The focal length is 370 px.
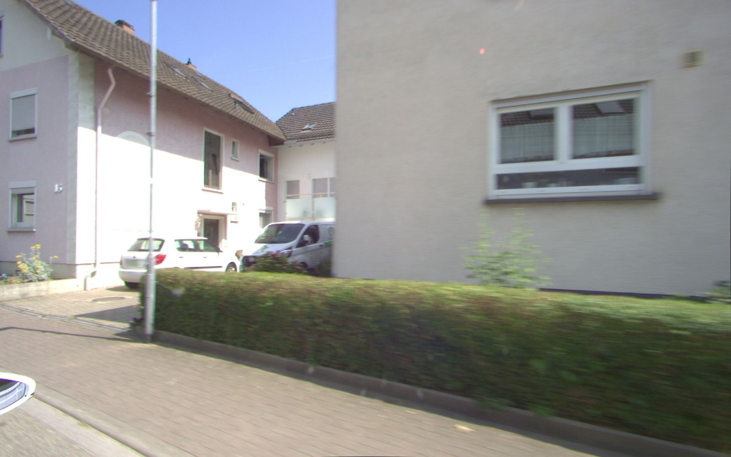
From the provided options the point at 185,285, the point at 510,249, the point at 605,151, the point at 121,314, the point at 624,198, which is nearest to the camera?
the point at 510,249

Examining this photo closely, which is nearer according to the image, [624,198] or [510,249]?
[510,249]

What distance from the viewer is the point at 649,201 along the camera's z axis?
167 inches

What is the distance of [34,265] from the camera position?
10.2 meters

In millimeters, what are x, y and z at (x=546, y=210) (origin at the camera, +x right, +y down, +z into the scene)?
(2275, -304, 4712)

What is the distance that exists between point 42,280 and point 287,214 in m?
8.57

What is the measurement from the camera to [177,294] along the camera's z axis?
203 inches

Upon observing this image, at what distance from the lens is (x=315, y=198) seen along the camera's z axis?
15.9m

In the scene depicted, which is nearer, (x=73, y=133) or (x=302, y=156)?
(x=73, y=133)

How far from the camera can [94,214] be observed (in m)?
10.7

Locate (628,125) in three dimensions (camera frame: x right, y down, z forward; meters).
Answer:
(3.19, -1.29, 4.53)

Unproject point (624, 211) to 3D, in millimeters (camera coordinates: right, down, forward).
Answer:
(3042, -272, 4397)

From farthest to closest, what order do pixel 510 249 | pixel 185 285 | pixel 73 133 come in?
pixel 73 133, pixel 185 285, pixel 510 249

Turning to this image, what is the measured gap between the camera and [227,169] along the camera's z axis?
15.9m

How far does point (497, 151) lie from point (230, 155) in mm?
13579

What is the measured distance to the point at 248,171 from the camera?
17.2 metres

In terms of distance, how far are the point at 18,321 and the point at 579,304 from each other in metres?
9.13

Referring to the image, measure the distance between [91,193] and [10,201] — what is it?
3.15 m

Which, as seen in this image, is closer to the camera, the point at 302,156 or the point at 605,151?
the point at 605,151

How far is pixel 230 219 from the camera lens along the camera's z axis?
16.1m

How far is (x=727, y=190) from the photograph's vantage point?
4052 mm

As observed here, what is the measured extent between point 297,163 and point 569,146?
15.8m

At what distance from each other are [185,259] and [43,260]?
13.1 ft
